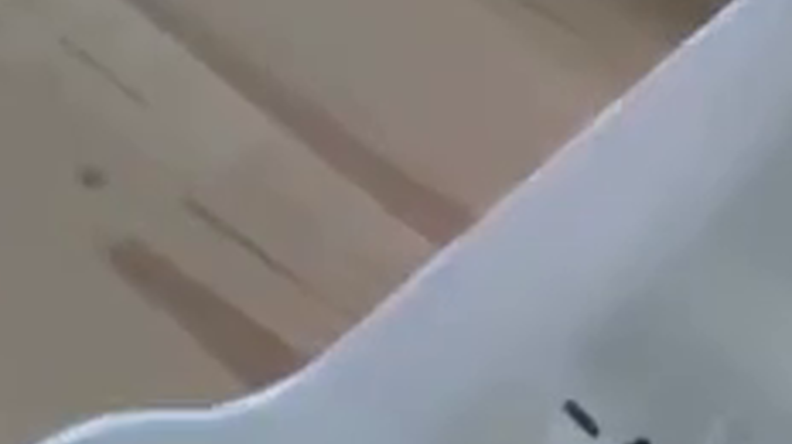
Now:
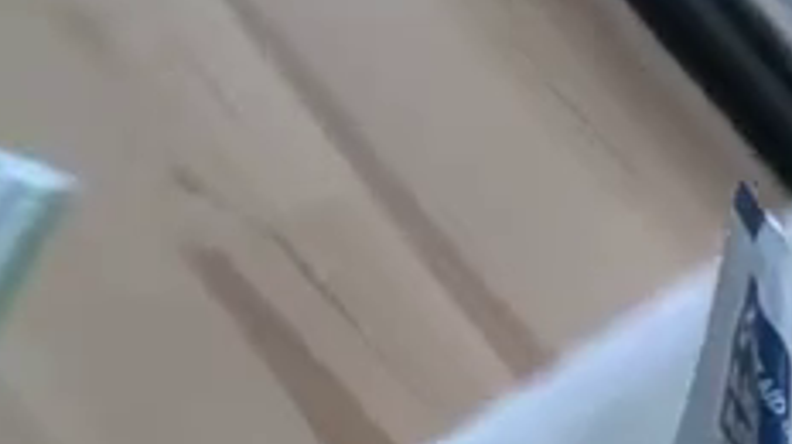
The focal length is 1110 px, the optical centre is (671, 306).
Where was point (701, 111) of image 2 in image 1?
out of view
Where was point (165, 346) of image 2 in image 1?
[84, 355]
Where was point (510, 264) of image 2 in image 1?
[471, 174]
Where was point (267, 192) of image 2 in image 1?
[178, 165]
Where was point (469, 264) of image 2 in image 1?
[422, 185]
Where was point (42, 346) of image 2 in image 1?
out of view
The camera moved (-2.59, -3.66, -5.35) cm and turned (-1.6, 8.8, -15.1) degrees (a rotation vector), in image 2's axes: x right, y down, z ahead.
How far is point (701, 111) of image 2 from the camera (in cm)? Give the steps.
Match in image 1: out of view, so can't triangulate
Depth ≈ 30.6 cm
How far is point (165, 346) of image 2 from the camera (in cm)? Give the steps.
Match in image 1: (84, 355)
Lens distortion: small
Corrected for the turn = (84, 355) rotated by (1.6, -8.8, 15.1) degrees = (-142, 133)
Parallax in x = -142 − 165 = -307 px
Pixels from centre = -142 − 671 = -813 px
Depth = (focal length × move right − pixels from centre × move ahead) / parallax = (1110 × (-2.59) − (-813) × (-5.35)) / (-307) = (-2874.9 − 4349.55) / (-307) = -7224.45 / (-307) = 23.5 cm
